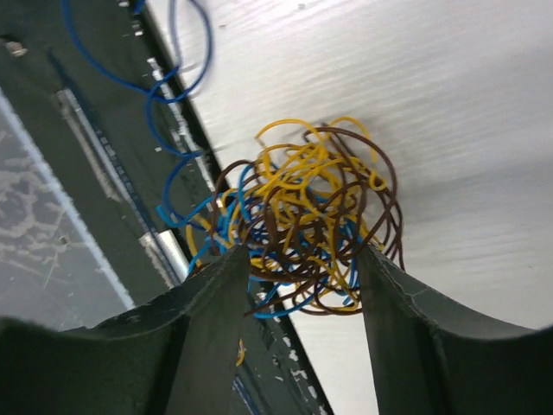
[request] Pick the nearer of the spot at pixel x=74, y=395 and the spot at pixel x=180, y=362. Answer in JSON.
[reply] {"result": "spot at pixel x=74, y=395"}
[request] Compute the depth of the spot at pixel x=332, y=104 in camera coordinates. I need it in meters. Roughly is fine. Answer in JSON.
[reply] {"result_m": 0.17}
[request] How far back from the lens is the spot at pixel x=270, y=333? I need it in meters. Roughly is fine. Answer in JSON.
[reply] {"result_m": 0.25}
